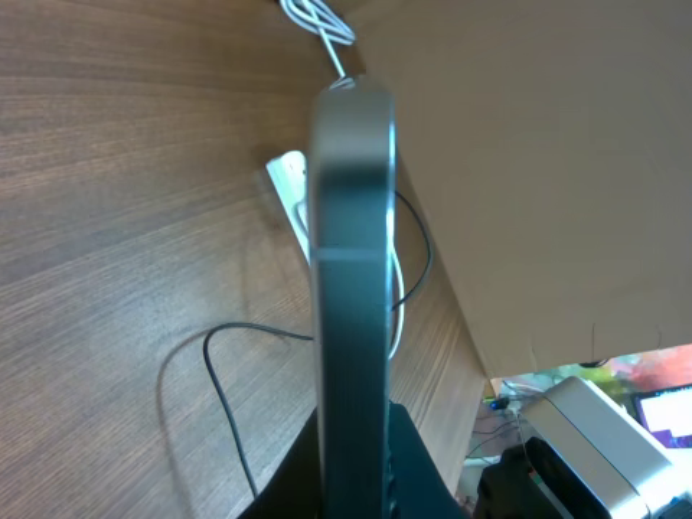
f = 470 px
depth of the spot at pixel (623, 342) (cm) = 86
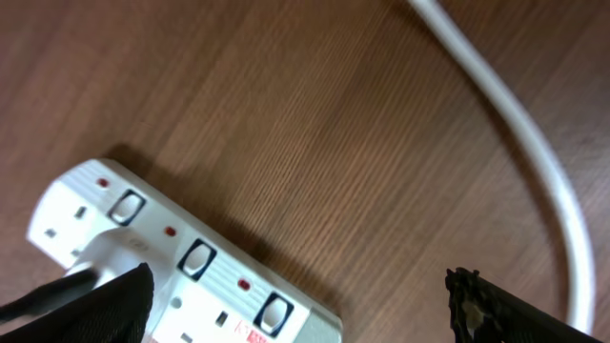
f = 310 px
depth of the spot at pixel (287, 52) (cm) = 20
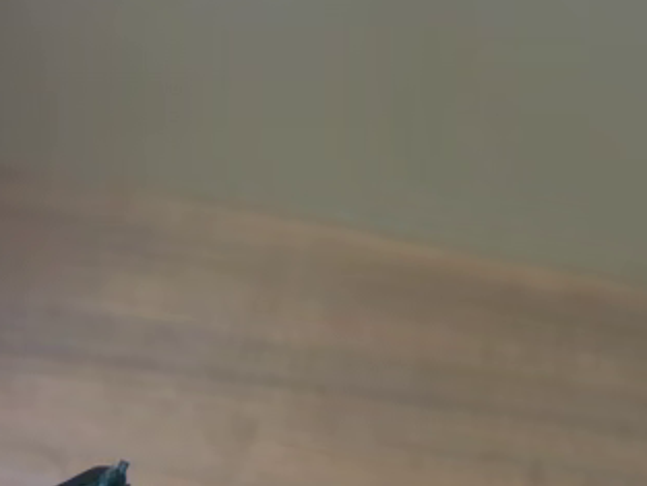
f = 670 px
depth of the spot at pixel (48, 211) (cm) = 63
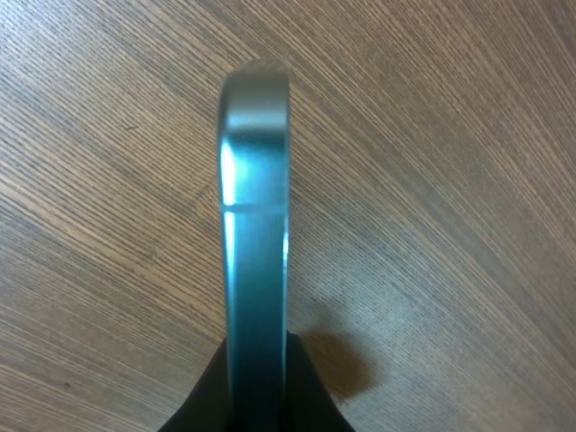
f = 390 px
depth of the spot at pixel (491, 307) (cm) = 31
